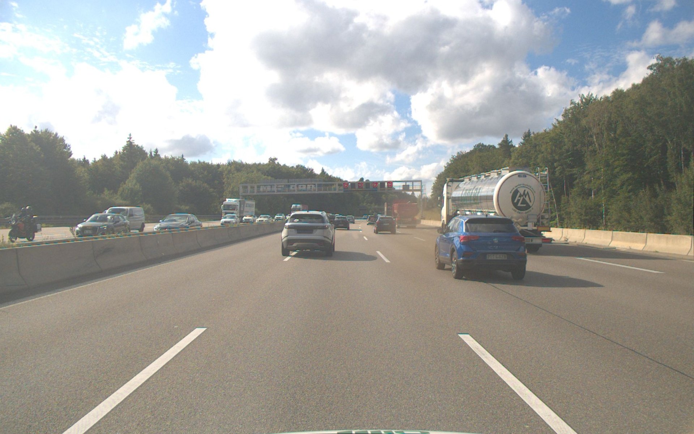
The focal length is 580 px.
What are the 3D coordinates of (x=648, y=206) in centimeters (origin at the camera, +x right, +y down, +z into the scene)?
(2891, -64, 5707)

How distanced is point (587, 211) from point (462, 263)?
68.4 meters

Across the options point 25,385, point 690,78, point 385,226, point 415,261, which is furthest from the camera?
point 690,78

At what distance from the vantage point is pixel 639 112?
5702 cm

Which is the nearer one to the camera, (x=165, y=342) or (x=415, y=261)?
(x=165, y=342)

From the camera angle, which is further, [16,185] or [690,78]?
[16,185]

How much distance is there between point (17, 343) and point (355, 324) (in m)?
4.18

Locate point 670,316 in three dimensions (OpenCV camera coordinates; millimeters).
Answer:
(4992, 1543, 9158)

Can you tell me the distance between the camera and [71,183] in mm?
75712

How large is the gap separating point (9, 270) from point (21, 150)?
2517 inches

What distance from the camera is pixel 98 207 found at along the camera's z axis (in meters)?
79.2

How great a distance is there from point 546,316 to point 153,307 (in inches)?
247

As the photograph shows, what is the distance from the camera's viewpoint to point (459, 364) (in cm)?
607

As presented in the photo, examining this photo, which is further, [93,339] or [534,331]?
[534,331]

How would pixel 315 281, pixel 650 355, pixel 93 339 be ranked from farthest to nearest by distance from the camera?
pixel 315 281 → pixel 93 339 → pixel 650 355

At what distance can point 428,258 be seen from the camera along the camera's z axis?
70.1 feet

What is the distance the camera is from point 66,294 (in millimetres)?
11055

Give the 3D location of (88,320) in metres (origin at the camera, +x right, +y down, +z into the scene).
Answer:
(-3.82, 1.47, 8.42)

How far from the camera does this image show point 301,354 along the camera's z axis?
21.1 feet

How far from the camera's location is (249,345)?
6796 mm

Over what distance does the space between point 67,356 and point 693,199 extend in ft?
182

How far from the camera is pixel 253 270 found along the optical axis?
16.0 meters

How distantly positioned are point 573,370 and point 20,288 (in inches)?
398
